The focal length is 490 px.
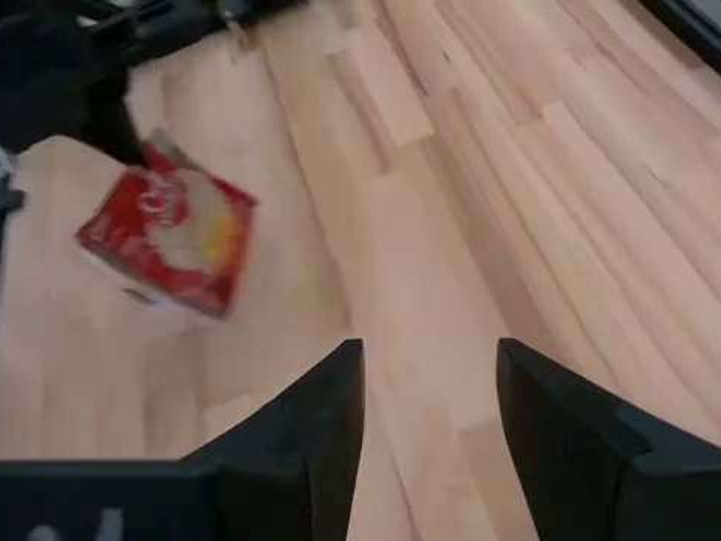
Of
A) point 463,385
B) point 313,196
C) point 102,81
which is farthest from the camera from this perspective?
point 313,196

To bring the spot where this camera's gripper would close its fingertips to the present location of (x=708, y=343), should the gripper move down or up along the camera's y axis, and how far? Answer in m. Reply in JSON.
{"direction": "down", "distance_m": 0.031}

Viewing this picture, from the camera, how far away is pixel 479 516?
30.4 centimetres

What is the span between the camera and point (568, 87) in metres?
0.47

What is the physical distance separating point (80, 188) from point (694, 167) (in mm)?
623

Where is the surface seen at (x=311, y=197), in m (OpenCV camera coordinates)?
(-0.046, -0.070, 0.476)

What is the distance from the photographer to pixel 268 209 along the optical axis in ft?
1.58

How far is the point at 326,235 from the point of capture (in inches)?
17.63

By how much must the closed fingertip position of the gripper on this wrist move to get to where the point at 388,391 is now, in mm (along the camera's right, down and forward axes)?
(4, 70, 252)

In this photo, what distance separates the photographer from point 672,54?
17.88 inches

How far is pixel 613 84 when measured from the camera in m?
0.45

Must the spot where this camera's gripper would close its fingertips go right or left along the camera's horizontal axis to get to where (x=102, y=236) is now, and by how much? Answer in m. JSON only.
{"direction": "left", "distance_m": 0.181}

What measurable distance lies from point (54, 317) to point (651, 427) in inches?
20.94

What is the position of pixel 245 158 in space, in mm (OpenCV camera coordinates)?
(-121, -119, 527)

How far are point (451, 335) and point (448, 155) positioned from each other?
183 mm

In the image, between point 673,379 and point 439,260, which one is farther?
point 439,260

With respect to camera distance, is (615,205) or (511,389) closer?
(511,389)

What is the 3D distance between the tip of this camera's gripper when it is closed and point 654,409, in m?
0.28

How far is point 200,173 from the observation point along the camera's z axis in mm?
406

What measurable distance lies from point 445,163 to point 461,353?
0.19 m

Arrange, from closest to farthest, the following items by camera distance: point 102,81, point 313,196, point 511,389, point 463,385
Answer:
point 511,389
point 102,81
point 463,385
point 313,196

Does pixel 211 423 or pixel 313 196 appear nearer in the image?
pixel 211 423

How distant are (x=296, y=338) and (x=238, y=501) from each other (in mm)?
369

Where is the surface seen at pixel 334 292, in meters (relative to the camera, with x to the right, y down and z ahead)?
(-0.022, 0.018, 0.416)

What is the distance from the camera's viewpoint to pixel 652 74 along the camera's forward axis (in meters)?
0.45

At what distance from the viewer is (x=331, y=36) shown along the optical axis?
601 millimetres
